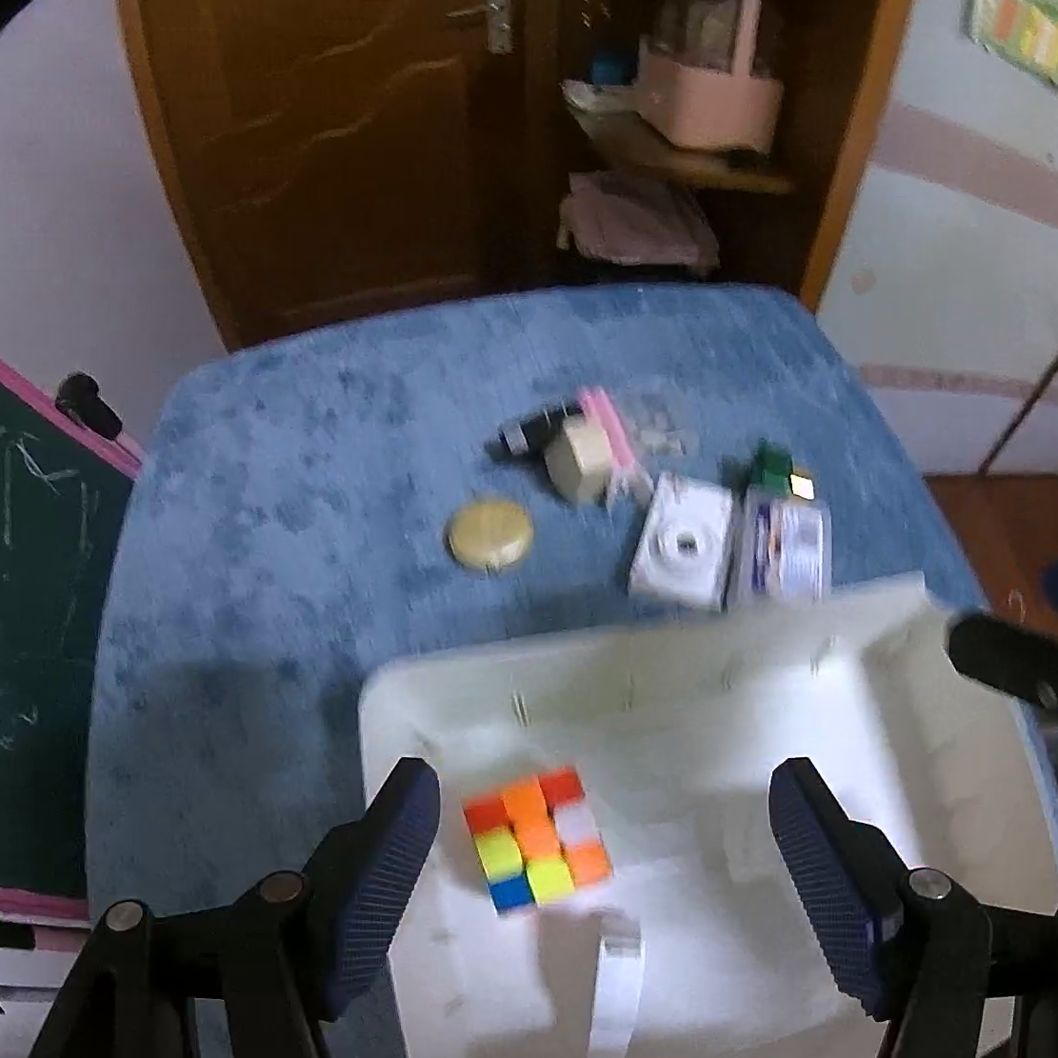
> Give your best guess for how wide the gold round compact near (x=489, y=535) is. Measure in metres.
Around 0.056 metres, I'd say.
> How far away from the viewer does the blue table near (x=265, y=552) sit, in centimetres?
It's roughly 35.5 centimetres from the lens.
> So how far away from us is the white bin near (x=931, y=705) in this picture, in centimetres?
Its depth is about 30.4 centimetres.
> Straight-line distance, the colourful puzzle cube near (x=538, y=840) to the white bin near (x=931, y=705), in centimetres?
That's roughly 23.6 centimetres.
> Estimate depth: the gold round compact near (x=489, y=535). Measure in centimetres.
35.3 centimetres or so.
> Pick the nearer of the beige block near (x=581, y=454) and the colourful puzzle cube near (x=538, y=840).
The colourful puzzle cube, I think.
